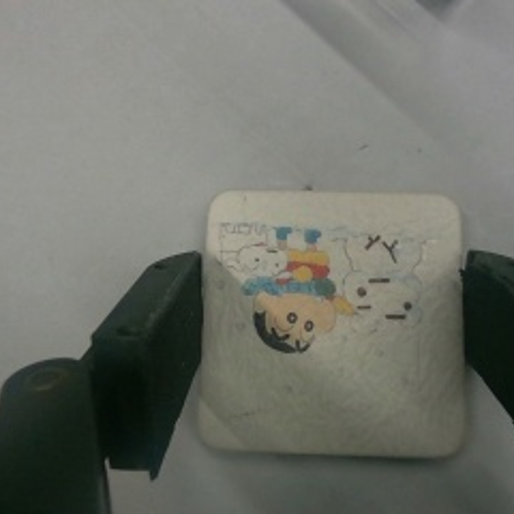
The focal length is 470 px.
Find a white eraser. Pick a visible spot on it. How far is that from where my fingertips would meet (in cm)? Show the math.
Where the fingertips would meet: at (329, 283), depth ≈ 11.2 cm
White eraser: at (333, 330), depth ≈ 9.0 cm
Ahead = object depth - fingertip depth = 9.0 - 11.2 = -2.2 cm
Right of the fingertips ≈ -0.1 cm
Down from the fingertips ≈ 0.8 cm
Total distance = √(ahead² + right² + down²) = √((-2.2)² + (-0.1)² + 0.8²) = 2.3 cm
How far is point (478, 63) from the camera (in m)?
0.120
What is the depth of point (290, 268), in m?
0.096
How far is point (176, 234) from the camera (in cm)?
11.6
